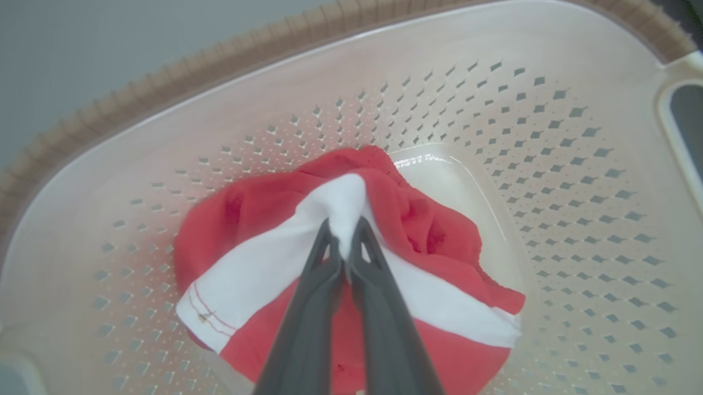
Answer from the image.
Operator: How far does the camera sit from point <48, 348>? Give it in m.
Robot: 0.122 metres
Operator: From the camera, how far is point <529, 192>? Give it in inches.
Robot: 7.7 inches
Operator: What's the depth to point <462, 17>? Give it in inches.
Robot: 5.5 inches
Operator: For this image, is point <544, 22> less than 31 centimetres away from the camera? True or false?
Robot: True
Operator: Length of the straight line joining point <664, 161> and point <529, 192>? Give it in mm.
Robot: 77 millimetres
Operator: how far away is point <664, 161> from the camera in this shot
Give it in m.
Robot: 0.121 metres
